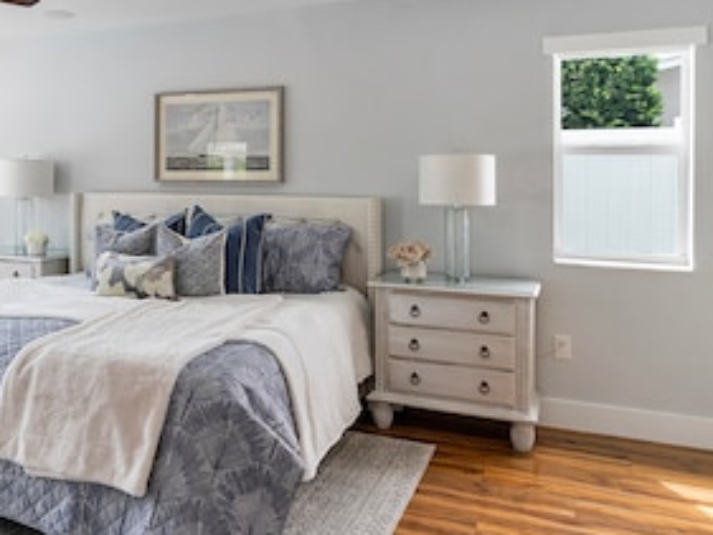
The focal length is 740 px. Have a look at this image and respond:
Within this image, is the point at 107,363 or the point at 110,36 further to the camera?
the point at 110,36

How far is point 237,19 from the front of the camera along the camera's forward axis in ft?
15.0

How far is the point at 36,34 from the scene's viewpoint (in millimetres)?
4942

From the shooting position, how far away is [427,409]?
418 centimetres

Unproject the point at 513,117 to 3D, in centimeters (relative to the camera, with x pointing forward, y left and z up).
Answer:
(418, -82, 83)

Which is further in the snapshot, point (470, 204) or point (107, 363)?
point (470, 204)

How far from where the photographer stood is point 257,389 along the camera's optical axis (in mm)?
2612

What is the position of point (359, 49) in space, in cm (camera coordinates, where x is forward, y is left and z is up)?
(437, 0, 131)

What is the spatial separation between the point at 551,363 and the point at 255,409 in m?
2.18

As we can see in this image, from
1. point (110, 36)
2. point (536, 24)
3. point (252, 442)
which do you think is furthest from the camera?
point (110, 36)

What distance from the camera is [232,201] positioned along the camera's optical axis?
15.3ft

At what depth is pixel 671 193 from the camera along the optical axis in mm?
4096

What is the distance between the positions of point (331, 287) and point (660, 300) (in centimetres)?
164

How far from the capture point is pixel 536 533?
10.1ft

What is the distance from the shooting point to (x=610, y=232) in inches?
165

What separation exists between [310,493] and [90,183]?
2.92 m

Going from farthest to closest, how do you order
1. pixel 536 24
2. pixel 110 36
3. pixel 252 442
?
1. pixel 110 36
2. pixel 536 24
3. pixel 252 442

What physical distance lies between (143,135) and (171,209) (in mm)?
586

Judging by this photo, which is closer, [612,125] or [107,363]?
[107,363]

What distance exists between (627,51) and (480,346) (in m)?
1.68

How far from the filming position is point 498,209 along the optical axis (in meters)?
4.25

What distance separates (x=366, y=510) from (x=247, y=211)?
6.95 ft

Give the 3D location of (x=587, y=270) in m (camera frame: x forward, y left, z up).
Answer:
(4.15, -1.15, 0.01)
